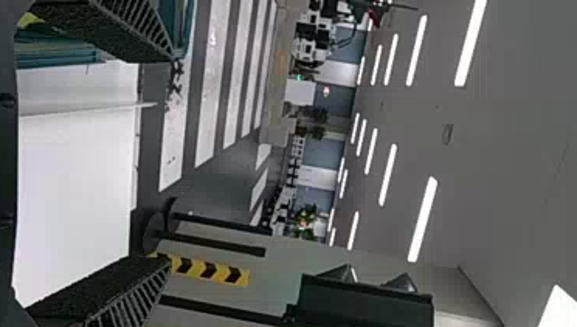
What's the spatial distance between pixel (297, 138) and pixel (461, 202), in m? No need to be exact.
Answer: The distance is about 10.7 m.
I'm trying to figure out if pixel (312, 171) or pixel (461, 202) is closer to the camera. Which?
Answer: That's pixel (461, 202).
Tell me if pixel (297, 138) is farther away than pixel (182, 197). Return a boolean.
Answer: True
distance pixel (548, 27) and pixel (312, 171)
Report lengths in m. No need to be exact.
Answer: Roughly 11.5 m in a straight line.
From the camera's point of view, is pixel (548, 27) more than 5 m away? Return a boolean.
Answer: False
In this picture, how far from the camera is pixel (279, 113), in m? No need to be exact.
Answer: Maybe 7.3 m.
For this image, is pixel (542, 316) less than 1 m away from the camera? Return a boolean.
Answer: False
